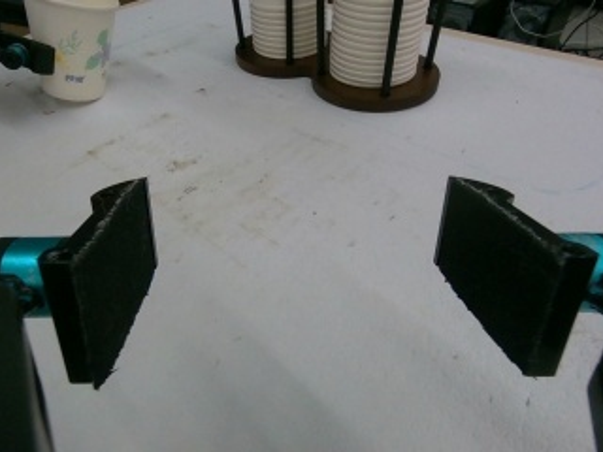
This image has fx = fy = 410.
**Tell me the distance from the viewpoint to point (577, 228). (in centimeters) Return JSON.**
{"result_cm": 23.4}

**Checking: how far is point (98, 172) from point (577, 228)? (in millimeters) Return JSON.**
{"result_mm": 297}

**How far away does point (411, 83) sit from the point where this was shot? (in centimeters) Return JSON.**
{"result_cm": 33.9}

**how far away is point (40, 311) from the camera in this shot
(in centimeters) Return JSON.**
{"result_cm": 7.3}

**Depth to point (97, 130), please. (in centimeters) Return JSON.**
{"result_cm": 31.8}

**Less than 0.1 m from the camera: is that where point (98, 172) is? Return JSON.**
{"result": false}

